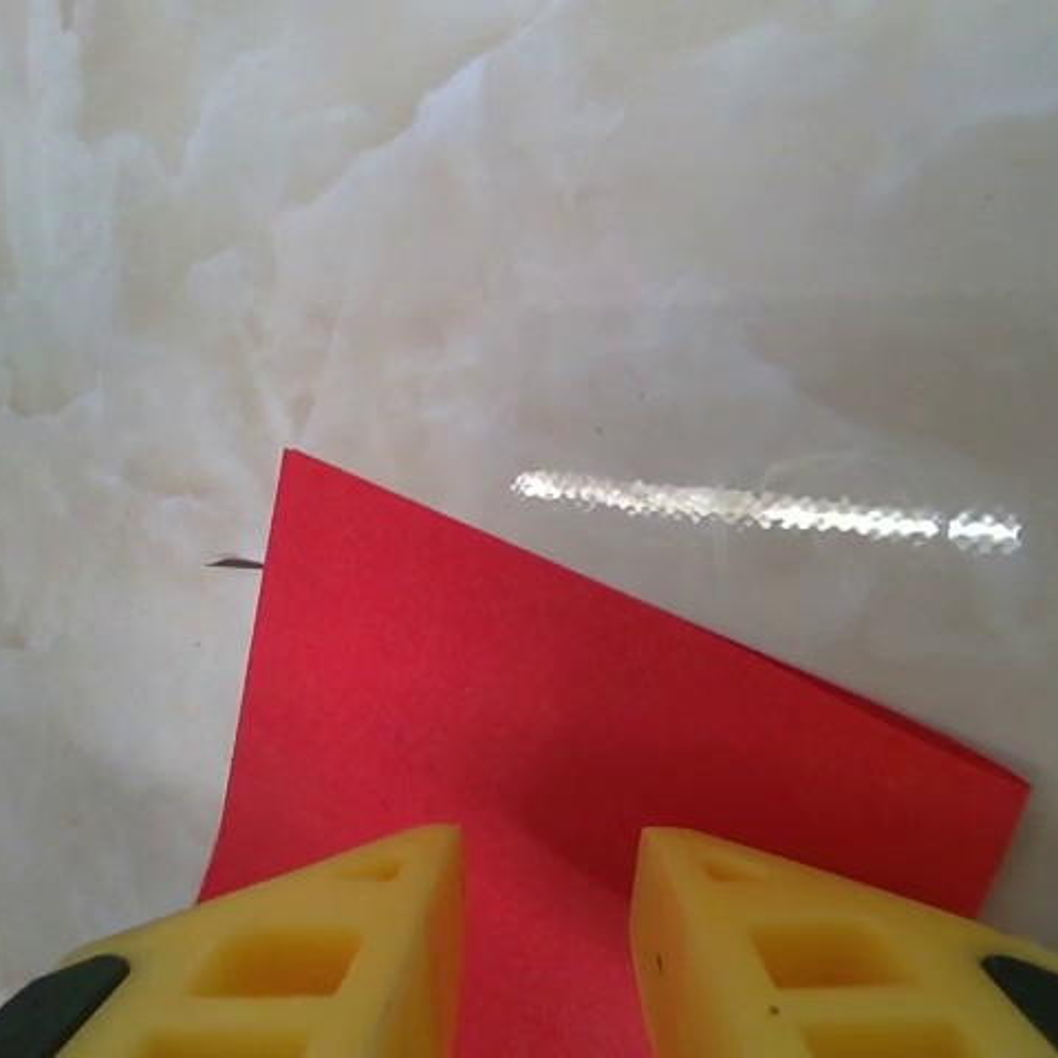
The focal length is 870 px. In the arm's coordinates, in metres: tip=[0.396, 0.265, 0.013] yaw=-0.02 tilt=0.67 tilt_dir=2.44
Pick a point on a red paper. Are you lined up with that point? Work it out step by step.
Red paper: at (444, 677)
Where the gripper would land if lowered straight down: (583, 849)
Gap right in the picture ~ -0.019 m
Gap up in the picture ~ 0.018 m
Picture right, in the arm's axes = (cos(yaw), sin(yaw)) = (cos(-0.02), sin(-0.02)) = (1.000, -0.020)
Picture up, in the arm's axes = (-sin(yaw), cos(yaw)) = (0.020, 1.000)
Move = gap right * picture right + gap up * picture up = -0.019 * (1.000, -0.020) + 0.018 * (0.020, 1.000) = (-0.019, 0.018) m
Goal = tip + move = (0.396, 0.265) + (-0.019, 0.018) = (0.377, 0.283) m
Length of the move = sqrt((-0.019)**2 + 0.018**2) = 0.026 m
Lined up (within 0.02 m)? 0.026 >= 0.02, so no
